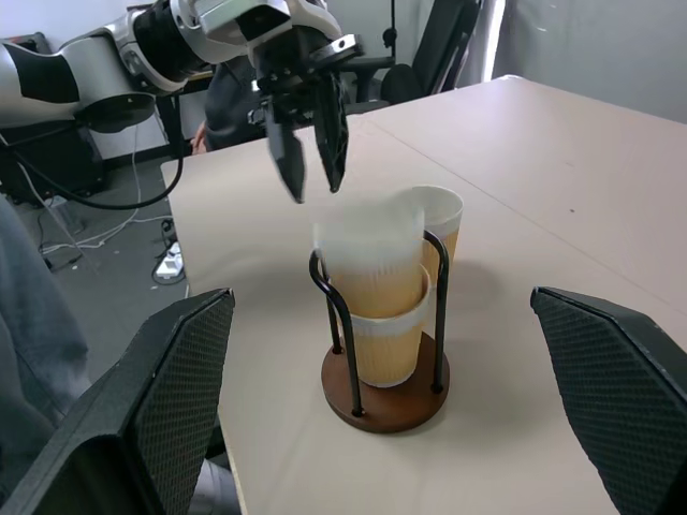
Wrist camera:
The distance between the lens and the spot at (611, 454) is 0.074 meters.
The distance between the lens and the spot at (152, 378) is 0.064 meters.
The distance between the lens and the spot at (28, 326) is 0.785 meters.
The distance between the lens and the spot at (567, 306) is 0.089 meters.
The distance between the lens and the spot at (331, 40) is 0.292 meters.
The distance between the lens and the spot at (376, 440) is 0.296 meters.
